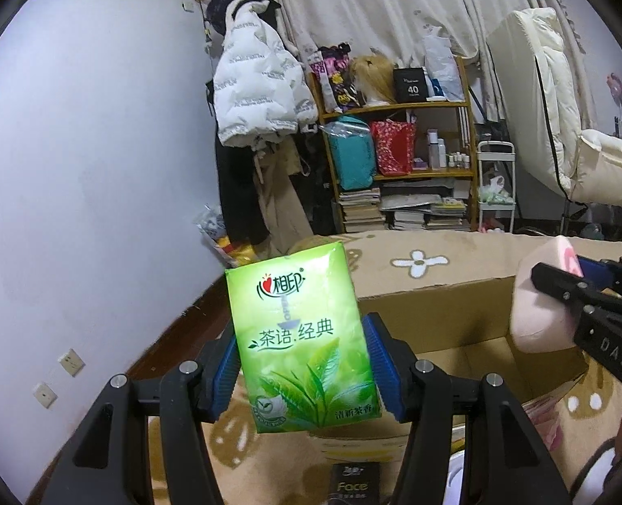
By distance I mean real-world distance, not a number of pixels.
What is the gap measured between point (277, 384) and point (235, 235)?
1.075 metres

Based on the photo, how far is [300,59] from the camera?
3.289ft

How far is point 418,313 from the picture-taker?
248 mm

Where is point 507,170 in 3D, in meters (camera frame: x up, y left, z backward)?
(0.443, -1.060, -0.983)

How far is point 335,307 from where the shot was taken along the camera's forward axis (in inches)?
3.48

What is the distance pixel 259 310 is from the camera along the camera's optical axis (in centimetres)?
9.3

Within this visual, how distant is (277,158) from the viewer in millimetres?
1068

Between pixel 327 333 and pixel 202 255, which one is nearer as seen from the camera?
pixel 327 333

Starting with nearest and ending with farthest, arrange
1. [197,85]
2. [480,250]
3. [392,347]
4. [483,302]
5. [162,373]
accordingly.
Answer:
[392,347] → [483,302] → [480,250] → [162,373] → [197,85]

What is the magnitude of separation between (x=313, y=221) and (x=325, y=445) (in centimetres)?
114.0

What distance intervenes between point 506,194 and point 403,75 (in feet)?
2.333

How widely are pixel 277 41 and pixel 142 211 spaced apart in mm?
940

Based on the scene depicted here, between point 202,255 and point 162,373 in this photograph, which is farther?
point 202,255

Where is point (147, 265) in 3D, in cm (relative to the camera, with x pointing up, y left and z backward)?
(-5.4, 68.9, -89.6)

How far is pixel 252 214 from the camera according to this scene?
108.7cm

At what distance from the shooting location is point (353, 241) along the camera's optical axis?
61.0 centimetres

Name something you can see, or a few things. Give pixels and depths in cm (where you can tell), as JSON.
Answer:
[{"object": "box", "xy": [440, 313], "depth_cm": 24.6}, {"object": "green tissue pack", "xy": [301, 338], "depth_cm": 8.7}, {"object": "toy", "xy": [541, 309]}]

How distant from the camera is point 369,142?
998 millimetres
